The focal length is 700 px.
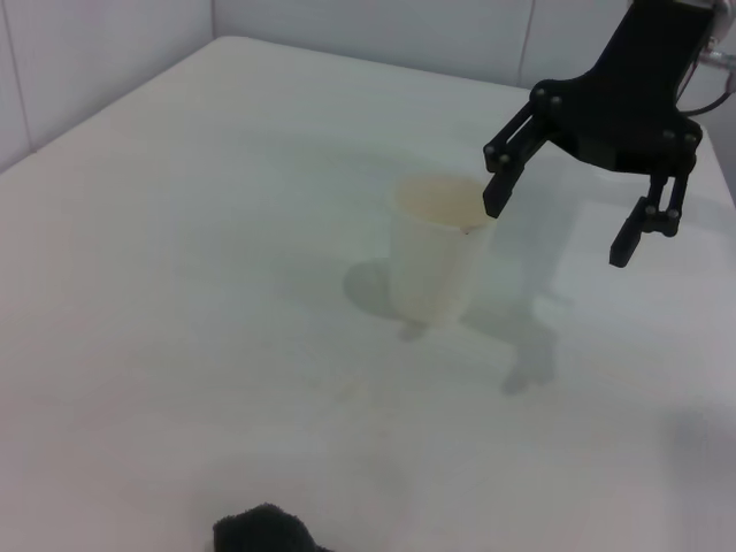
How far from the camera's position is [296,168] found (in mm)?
610

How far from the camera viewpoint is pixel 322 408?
15.06 inches

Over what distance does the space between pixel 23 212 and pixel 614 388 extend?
1.374ft

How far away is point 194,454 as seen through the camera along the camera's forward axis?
34.8cm

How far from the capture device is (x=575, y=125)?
0.345 m

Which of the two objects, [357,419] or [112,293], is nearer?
[357,419]

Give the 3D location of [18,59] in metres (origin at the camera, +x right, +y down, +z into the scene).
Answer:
(-0.265, -0.171, 0.550)

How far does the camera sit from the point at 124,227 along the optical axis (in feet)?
1.662

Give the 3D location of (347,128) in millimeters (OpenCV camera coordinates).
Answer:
(-12, -149, 691)

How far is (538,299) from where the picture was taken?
0.490 metres

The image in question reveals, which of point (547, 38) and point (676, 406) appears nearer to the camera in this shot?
point (676, 406)

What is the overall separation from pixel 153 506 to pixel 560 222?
0.399 metres

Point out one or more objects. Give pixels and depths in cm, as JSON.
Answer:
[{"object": "pale cup", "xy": [439, 255], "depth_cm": 41.5}]

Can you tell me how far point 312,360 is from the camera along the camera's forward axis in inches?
16.27

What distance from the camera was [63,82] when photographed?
1.999 ft

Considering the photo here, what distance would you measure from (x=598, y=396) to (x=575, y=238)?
0.599 feet

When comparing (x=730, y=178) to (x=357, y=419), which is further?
(x=730, y=178)

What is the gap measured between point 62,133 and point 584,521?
526 millimetres
